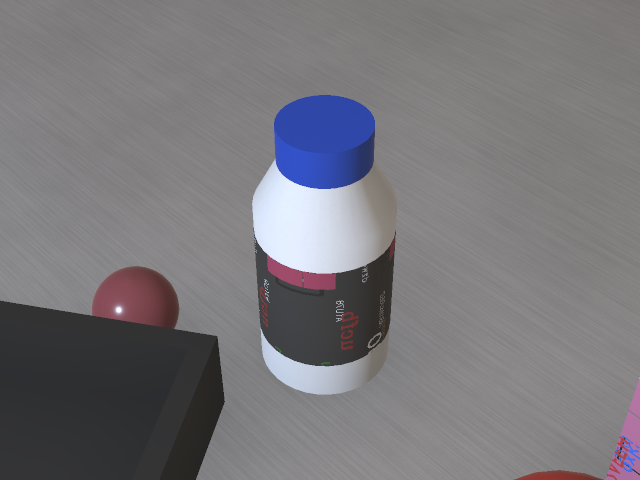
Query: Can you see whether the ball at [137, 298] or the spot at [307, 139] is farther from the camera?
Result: the ball at [137, 298]
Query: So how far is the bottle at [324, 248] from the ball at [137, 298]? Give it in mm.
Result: roughly 78 mm
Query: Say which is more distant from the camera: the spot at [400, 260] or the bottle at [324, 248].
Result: the spot at [400, 260]
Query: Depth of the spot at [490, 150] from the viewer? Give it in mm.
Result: roughly 436 mm
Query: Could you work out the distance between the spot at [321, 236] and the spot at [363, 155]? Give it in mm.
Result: roughly 27 mm
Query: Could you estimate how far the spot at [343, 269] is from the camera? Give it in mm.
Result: roughly 292 mm
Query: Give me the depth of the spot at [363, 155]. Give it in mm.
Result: roughly 278 mm
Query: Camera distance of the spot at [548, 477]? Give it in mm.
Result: roughly 245 mm
